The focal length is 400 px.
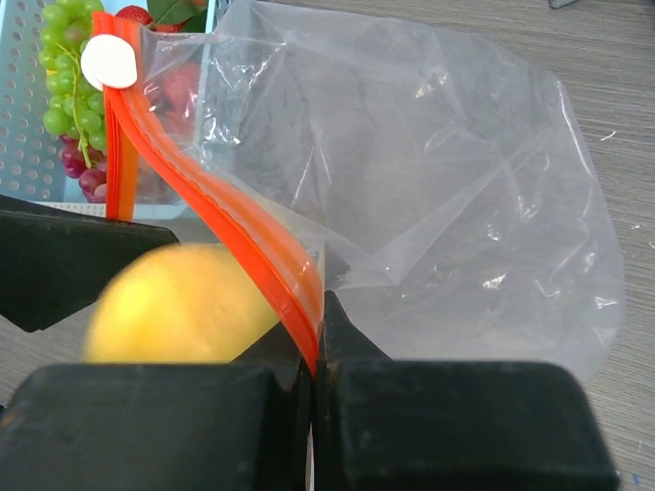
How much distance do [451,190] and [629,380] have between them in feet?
0.608

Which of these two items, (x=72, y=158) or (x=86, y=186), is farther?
(x=72, y=158)

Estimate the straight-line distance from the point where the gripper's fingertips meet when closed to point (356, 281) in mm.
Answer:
160

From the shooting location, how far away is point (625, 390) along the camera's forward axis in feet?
0.933

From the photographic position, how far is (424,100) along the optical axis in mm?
323

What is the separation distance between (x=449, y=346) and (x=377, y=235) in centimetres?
10.0

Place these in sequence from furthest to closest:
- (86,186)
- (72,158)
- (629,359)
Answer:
(72,158)
(86,186)
(629,359)

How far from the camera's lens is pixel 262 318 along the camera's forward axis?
0.387 ft

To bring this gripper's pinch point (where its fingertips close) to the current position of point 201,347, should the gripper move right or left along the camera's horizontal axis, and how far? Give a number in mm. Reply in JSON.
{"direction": "left", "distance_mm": 32}

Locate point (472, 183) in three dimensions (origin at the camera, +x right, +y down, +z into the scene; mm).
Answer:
(116, -51, 310)

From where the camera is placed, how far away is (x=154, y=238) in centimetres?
16.4

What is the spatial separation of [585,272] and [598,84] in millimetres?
148

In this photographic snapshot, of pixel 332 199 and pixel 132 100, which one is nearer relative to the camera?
pixel 132 100

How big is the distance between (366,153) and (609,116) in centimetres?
18.8

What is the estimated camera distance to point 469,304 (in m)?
0.301

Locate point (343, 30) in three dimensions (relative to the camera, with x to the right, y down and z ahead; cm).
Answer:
(1.8, -18.8, 34.1)

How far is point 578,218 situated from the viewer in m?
0.300

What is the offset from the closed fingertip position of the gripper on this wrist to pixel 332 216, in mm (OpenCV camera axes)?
(10, -44, 165)

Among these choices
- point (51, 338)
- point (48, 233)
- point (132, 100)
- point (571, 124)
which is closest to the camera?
point (132, 100)

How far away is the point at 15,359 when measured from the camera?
0.406 m

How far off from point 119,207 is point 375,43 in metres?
0.267

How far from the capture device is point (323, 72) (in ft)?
1.081

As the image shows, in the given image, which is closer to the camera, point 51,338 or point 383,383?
point 383,383

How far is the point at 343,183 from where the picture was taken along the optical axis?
0.319 m

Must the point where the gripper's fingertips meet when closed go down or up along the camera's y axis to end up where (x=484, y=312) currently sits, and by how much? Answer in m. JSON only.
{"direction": "down", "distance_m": 0.029}

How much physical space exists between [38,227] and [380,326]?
230 millimetres

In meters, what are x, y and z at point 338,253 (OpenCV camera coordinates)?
(0.012, 0.002, 0.308)
